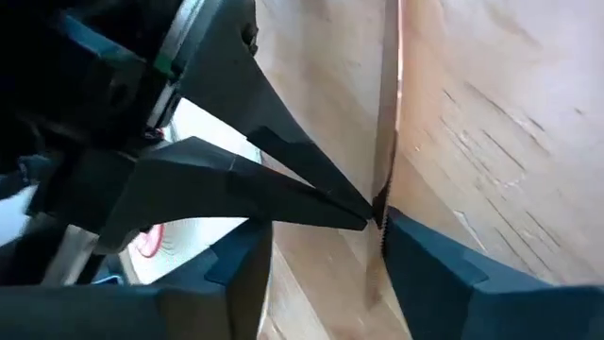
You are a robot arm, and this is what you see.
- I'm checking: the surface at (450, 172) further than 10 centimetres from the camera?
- No
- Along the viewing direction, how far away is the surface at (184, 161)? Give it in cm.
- 8.4 centimetres
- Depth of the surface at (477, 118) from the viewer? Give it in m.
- 0.070 metres
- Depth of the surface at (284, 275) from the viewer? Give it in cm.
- 14.0 centimetres
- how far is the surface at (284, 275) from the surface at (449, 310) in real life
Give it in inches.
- 3.4 inches
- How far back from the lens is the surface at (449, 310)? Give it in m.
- 0.066 metres
